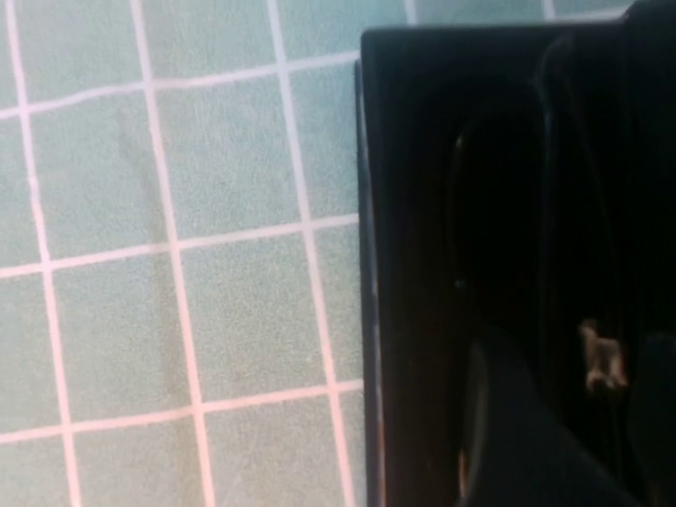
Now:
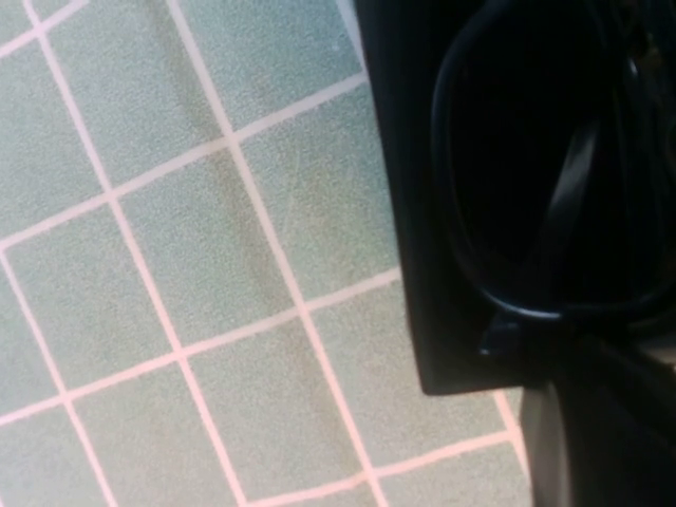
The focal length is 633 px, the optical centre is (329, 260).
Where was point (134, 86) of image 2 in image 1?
[123, 341]
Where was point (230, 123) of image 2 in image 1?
[201, 394]
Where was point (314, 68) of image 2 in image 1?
[287, 370]
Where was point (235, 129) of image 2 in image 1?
[203, 400]
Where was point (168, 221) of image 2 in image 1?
[117, 467]
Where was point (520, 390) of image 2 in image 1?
out of view
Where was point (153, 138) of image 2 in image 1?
[126, 390]
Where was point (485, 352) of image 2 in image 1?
out of view
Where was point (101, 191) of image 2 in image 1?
[59, 423]
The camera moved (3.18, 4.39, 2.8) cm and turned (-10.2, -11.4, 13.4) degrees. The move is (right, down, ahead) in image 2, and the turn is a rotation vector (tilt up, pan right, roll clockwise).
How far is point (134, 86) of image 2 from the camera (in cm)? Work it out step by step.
Match in image 1: (123, 341)
Lens distortion: small
With the camera's turn undone = (123, 341) rotated by (10.2, 11.4, -13.4) degrees = (266, 256)
Shift in y = 256 - 86 = 170 px
Pixels from centre = 256 - 260 = -4 px
Depth = (focal length * move down - pixels from centre * move ahead) / shift = (633 * 4.39 - (-4) * 2.8) / 170 = (2778.87 - (-11.2)) / 170 = 2790.07 / 170 = 16.4 cm
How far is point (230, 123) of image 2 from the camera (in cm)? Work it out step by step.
Match in image 1: (201, 394)
Lens distortion: small
With the camera's turn undone = (201, 394) rotated by (10.2, 11.4, -13.4) degrees = (349, 289)
Shift in y = 289 - 123 = 166 px
Pixels from centre = 289 - 260 = 29 px
Depth = (focal length * move down - pixels from centre * move ahead) / shift = (633 * 4.39 - 29 * 2.8) / 166 = (2778.87 - 81.2) / 166 = 2697.67 / 166 = 16.3 cm
